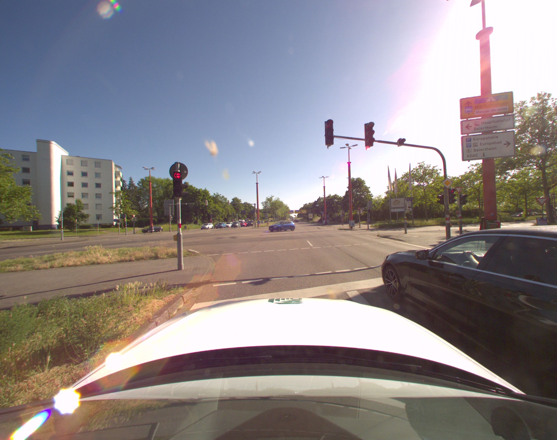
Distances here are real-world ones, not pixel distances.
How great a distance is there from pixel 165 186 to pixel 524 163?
90222 mm

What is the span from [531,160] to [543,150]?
16.8ft

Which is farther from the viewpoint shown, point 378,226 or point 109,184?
point 109,184

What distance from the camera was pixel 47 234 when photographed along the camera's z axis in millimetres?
40676

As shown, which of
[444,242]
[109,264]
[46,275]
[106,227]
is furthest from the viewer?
[106,227]

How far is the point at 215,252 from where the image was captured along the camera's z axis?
10.7 metres

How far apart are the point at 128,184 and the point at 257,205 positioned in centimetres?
6205

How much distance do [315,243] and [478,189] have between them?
4692 cm

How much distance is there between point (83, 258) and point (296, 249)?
364 inches

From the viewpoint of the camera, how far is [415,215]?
68.4 m

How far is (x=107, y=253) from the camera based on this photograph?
9.93 m

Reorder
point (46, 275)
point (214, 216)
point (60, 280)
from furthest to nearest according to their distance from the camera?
point (214, 216) > point (46, 275) > point (60, 280)

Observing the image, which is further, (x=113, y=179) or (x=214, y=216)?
(x=214, y=216)

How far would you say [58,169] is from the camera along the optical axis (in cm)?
5052

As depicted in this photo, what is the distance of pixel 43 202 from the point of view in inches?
1865

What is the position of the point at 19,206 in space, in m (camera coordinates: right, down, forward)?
(-43.66, -2.08, 34.55)

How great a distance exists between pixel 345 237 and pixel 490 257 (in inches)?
615

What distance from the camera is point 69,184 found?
181 feet

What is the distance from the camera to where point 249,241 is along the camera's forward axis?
51.3 feet

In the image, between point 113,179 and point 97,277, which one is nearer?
point 97,277

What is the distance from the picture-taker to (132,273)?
6489 millimetres

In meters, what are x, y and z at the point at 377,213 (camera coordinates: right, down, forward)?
(30.36, -1.75, 66.91)

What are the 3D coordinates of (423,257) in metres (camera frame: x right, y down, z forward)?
(2.06, 0.56, 3.04)
